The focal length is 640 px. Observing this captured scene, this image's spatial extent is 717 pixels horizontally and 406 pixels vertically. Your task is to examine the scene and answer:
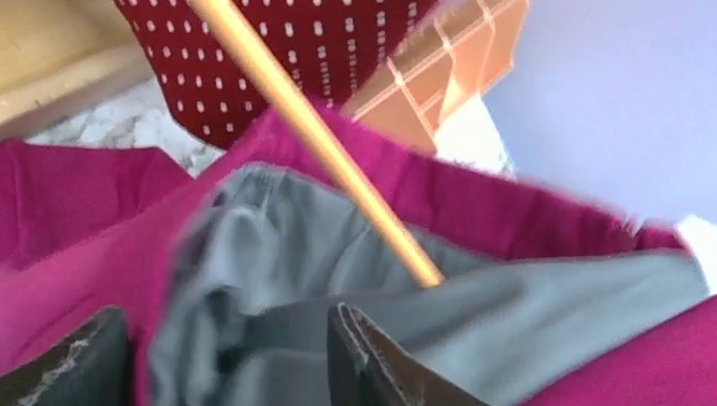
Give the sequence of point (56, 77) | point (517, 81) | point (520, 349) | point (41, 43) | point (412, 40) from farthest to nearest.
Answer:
point (517, 81), point (412, 40), point (41, 43), point (56, 77), point (520, 349)

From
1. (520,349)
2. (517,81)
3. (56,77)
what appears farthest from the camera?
(517,81)

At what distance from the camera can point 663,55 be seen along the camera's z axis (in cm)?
67.8

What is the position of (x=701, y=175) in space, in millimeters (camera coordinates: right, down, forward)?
(344, -26, 704)

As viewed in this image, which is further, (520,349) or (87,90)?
(87,90)

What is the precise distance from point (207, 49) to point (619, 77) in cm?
53.8

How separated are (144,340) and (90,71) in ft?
0.97

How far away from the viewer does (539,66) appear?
2.451ft

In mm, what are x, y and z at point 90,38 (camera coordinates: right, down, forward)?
(-190, -117, 433)

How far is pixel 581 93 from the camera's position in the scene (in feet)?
2.42

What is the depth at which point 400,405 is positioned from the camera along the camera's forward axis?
87 millimetres

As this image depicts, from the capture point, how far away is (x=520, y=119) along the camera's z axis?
786 millimetres

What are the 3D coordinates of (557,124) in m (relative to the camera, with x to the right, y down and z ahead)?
(0.220, -0.087, 0.765)

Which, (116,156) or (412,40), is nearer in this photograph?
(116,156)

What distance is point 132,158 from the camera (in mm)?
422

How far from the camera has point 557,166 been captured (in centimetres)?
78.6

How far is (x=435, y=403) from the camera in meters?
0.09

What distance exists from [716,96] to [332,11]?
1.761 ft

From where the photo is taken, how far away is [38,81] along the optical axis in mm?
356

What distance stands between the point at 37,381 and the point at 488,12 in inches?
23.54

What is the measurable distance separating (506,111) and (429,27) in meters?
0.25

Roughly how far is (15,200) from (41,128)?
0.05m
